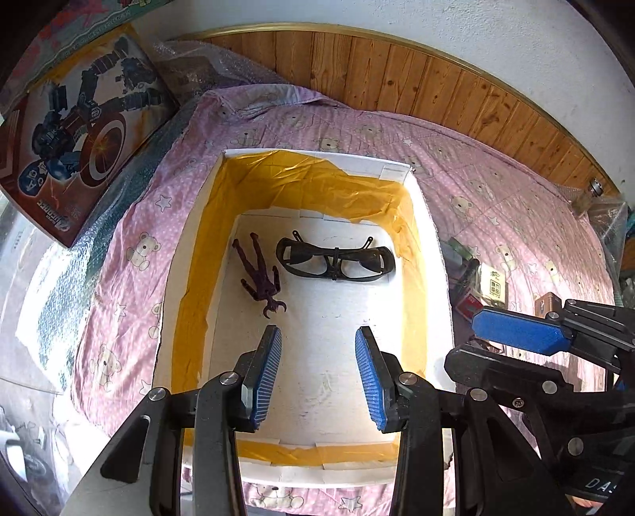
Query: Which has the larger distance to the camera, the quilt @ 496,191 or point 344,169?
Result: quilt @ 496,191
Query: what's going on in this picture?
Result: black gripper jaws with blue pads reach over a white, tape-lined box holding dark glasses and a small purple figure, all on a pink teddy bear patterned cloth.
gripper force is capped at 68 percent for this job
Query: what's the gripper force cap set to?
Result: 68 percent
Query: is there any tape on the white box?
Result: yes, yellowish-orange tape
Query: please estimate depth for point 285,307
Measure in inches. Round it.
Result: 11
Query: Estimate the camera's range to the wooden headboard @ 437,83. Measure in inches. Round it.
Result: 17
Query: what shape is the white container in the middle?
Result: roughly rectangular
